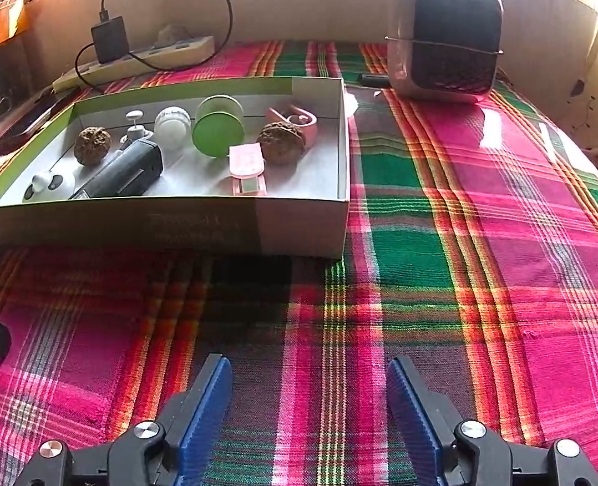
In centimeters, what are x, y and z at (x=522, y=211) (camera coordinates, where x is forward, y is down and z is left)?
(18.7, -2.4, -14.4)

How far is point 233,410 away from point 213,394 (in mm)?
25

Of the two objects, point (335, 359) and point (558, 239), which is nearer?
point (335, 359)

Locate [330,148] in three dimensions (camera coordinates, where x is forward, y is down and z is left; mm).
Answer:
(223, -63, -21)

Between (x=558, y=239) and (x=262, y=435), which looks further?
(x=558, y=239)

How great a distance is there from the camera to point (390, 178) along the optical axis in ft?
0.672

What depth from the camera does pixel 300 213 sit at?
140mm

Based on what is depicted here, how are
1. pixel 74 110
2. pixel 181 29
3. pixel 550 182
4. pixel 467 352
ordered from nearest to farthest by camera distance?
pixel 467 352
pixel 550 182
pixel 74 110
pixel 181 29

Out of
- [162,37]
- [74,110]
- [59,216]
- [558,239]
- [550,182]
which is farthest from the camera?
[162,37]

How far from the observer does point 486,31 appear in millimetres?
239

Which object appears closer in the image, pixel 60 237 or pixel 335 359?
pixel 335 359

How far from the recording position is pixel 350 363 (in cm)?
12.3

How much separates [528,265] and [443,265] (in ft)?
0.179

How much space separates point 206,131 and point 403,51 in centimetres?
19.3

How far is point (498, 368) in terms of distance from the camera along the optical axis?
4.63 inches

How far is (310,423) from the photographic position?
0.353 feet

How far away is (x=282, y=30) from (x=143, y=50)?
0.215 metres

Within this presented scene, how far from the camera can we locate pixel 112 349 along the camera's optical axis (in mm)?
126

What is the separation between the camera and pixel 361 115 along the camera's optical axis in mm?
269

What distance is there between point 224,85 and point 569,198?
28.0 cm

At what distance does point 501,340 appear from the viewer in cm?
12.6

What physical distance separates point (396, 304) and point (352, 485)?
0.253ft

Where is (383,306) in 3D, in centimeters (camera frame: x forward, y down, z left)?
(14.0, 2.7, -3.6)
